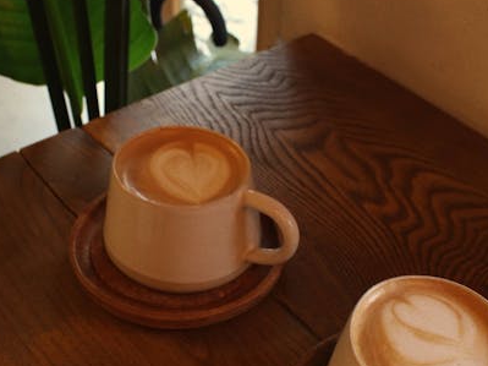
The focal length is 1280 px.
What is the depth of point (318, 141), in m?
1.03
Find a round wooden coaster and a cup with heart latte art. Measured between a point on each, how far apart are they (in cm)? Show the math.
Round wooden coaster: at (158, 300), depth ≈ 84.6 cm
Cup with heart latte art: at (190, 212), depth ≈ 80.5 cm
Difference across the image ≈ 6.2 cm
Depth difference = 84.6 − 80.5 = 4.1 cm
Straight-line distance = √(difference across the image² + depth difference²) = √(6.2² + 4.1²) = 7.4 cm
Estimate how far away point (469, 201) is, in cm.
97.3
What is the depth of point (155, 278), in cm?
84.3
